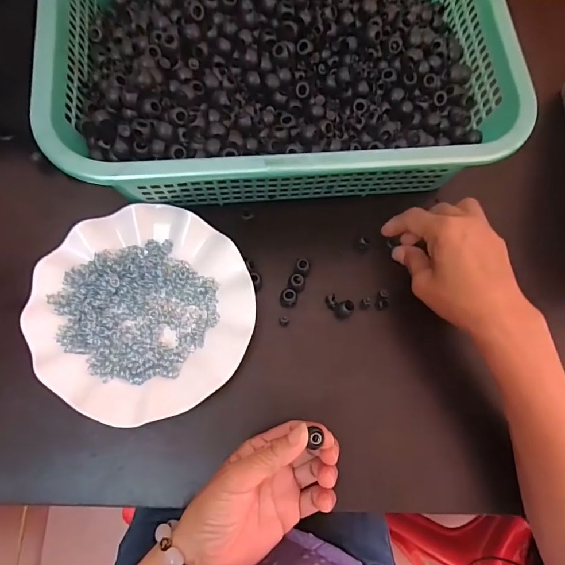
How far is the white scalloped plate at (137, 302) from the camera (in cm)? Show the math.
Endpoints: (19, 319), (256, 319)
Actual size ≈ 20.7 cm
Size in pixels = 256 - 19 = 237 px
Focal length ≈ 400 px
Distance from the camera = focal length × actual size / size in pixels = 400 × 20.7 / 237 = 34.9 cm
